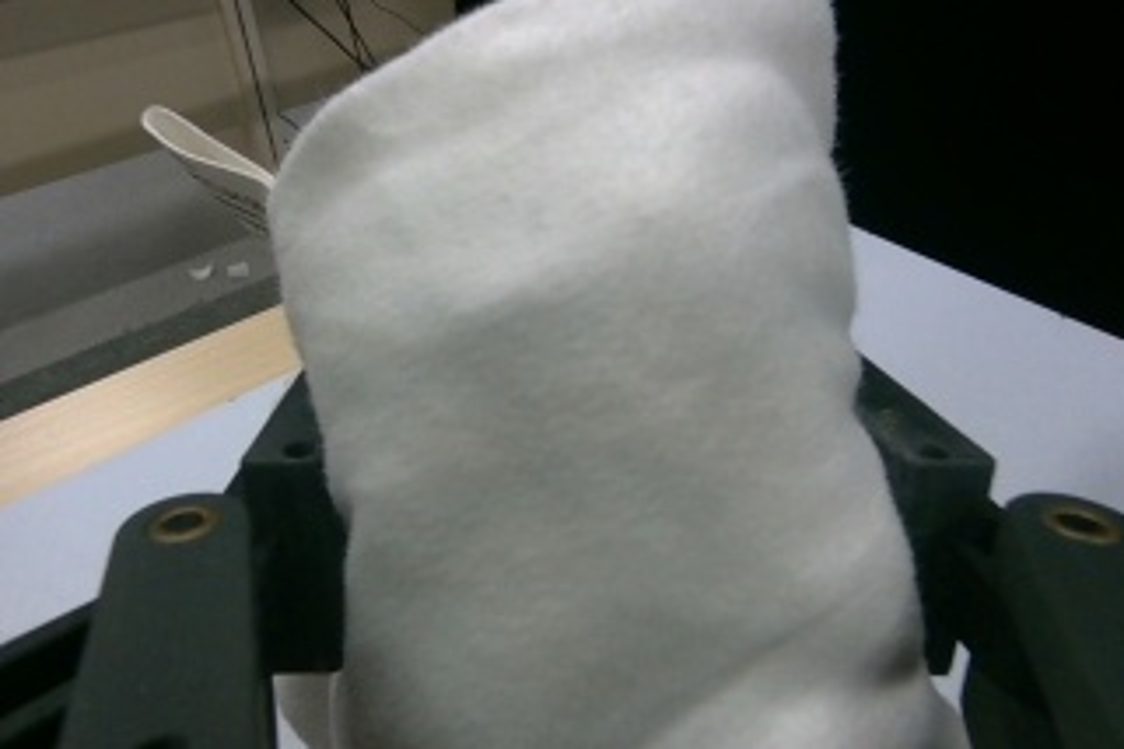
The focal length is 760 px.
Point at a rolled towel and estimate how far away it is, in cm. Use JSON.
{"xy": [583, 386], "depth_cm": 5.9}
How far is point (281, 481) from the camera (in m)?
0.08
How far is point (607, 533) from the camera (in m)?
0.06
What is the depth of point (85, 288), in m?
1.83
